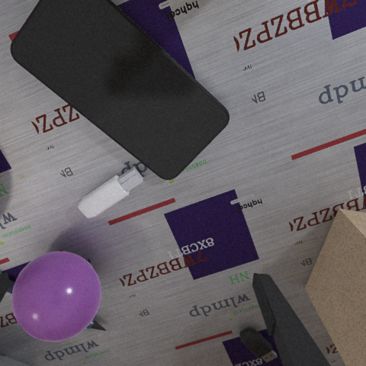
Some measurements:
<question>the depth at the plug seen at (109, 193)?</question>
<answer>approximately 27.3 centimeters</answer>
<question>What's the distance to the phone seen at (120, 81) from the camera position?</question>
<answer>approximately 24.3 centimeters</answer>
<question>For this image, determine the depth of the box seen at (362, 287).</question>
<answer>approximately 26.0 centimeters</answer>
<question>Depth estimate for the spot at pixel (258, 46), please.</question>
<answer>approximately 24.8 centimeters</answer>
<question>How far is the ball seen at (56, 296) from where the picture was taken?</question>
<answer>approximately 25.2 centimeters</answer>
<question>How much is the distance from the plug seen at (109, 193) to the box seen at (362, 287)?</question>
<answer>approximately 18.7 centimeters</answer>
